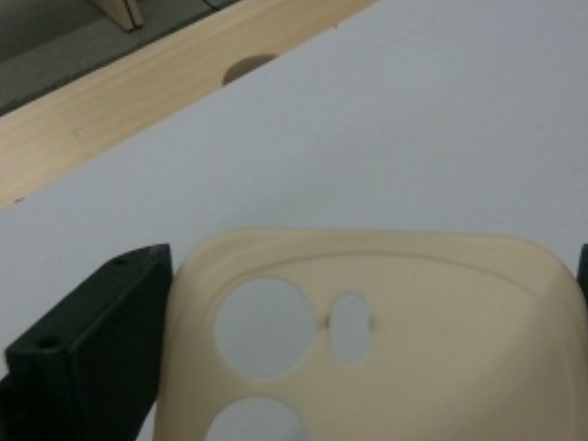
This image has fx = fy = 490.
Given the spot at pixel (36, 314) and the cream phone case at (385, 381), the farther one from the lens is the spot at pixel (36, 314).
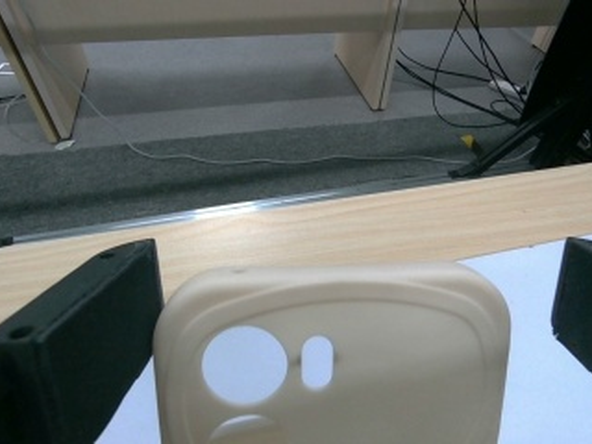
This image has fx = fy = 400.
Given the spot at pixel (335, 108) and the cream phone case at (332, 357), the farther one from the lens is the spot at pixel (335, 108).
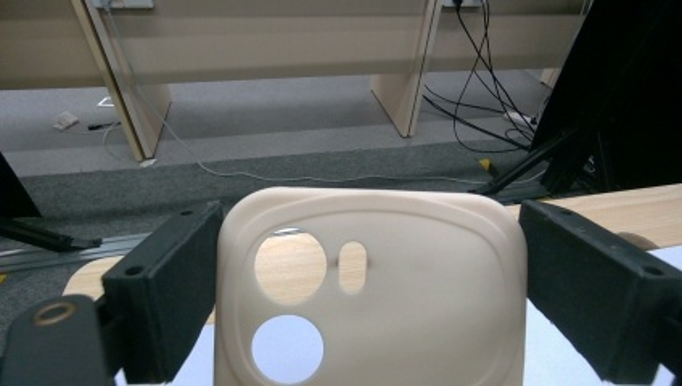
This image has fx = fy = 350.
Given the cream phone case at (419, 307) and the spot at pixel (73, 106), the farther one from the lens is the spot at pixel (73, 106).
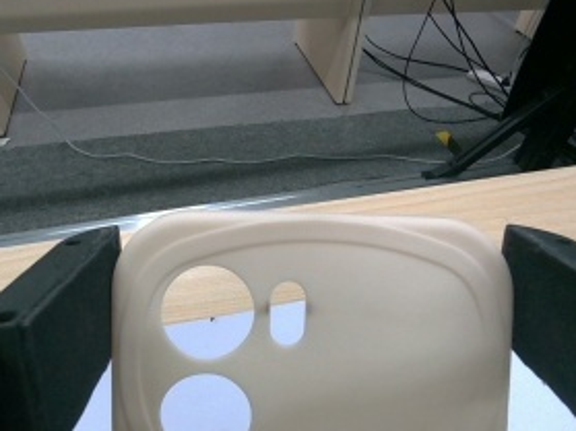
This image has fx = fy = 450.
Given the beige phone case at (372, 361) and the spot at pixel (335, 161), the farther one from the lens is the spot at pixel (335, 161).
